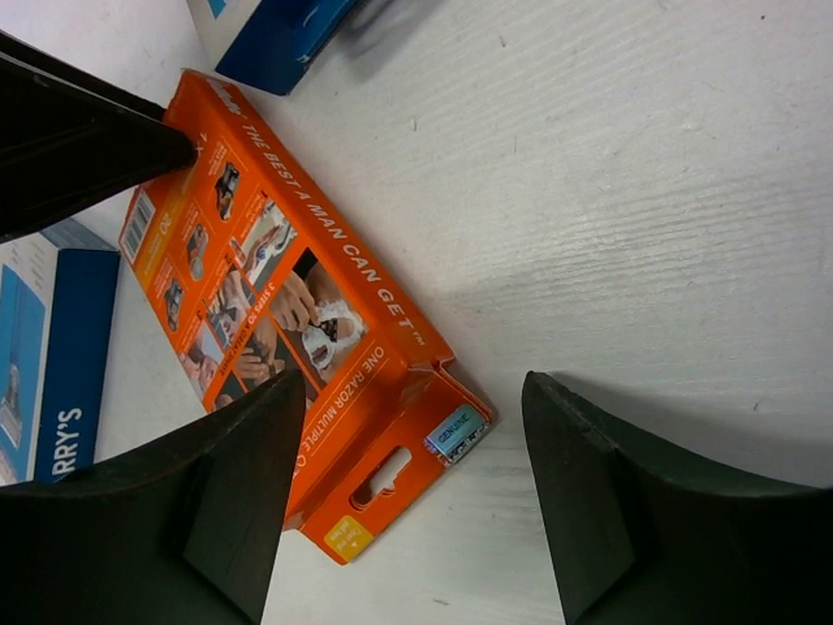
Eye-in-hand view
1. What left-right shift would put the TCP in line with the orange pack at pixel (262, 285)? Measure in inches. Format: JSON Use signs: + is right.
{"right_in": -2.1}
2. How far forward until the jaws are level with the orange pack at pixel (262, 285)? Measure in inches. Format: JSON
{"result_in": 1.9}
